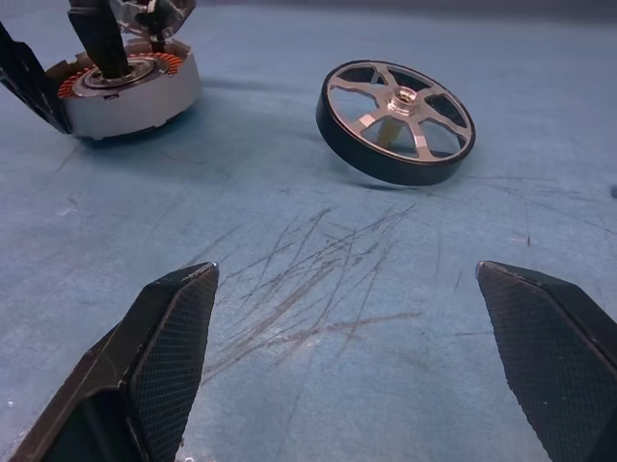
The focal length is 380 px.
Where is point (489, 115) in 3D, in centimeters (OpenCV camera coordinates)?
(12.8, -8.1, 26.1)

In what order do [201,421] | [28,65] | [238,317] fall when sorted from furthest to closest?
[28,65], [238,317], [201,421]

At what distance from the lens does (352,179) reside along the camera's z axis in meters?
0.21

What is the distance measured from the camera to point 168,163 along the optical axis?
229 mm

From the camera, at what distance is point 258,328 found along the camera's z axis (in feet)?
0.46

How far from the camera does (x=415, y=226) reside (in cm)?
17.7

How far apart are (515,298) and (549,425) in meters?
0.03

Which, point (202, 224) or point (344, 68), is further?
point (344, 68)

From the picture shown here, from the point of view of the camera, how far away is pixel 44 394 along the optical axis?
12.5 cm

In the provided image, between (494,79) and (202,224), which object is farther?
(494,79)

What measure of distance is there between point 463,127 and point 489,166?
27 millimetres

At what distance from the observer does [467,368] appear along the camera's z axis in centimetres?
12.7

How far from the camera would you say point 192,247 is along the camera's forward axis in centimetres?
17.3

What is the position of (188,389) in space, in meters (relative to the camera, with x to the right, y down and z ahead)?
(-0.025, 0.034, 0.081)

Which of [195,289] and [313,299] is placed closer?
[195,289]

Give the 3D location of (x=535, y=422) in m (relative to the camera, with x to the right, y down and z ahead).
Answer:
(0.048, 0.039, 0.078)

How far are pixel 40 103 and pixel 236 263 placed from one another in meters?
0.15

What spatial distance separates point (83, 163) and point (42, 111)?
35mm

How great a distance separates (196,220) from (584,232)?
0.18 meters

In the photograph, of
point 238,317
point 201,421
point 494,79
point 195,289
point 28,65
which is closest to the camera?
point 195,289

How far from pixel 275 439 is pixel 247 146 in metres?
0.17

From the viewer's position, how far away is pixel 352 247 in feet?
0.55

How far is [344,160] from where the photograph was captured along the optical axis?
197mm
